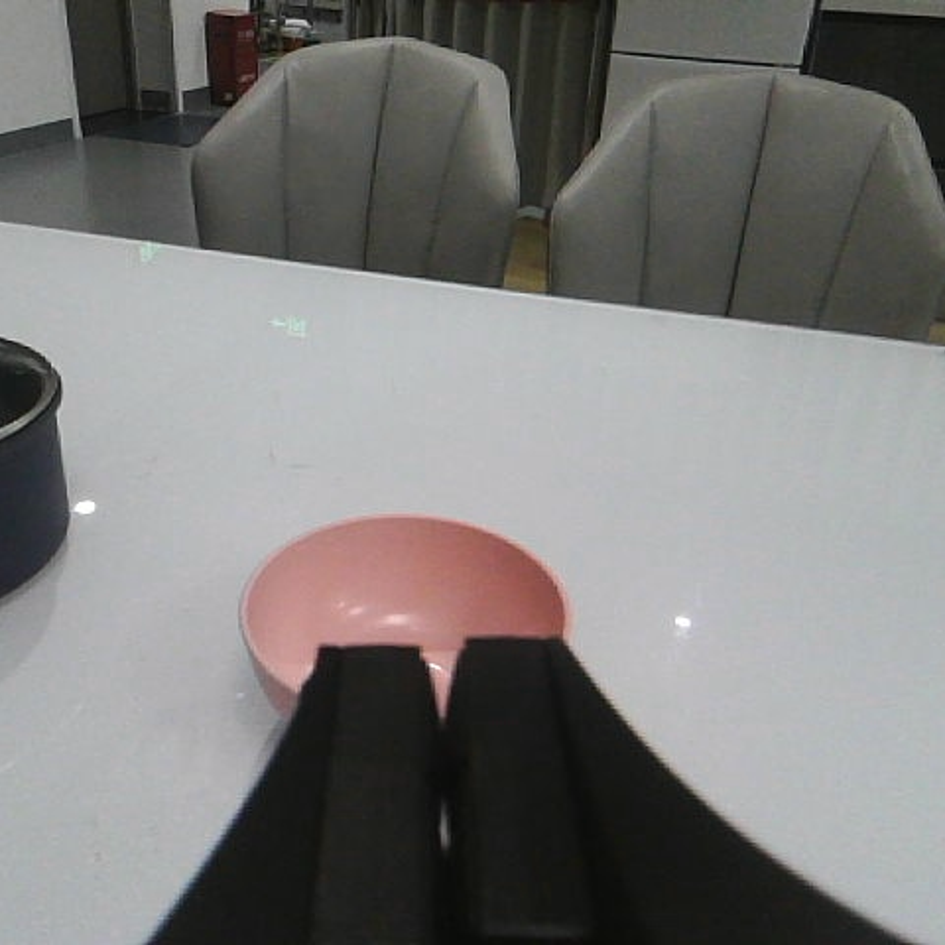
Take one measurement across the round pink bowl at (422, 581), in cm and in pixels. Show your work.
True span ≈ 13.4 cm
Edges: (241, 616), (567, 608)
Span in pixels = √((567 − 241)² + (616 − 608)²) = 326 px
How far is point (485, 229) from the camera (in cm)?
121.7
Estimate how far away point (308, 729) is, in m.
0.094
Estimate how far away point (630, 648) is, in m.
0.461
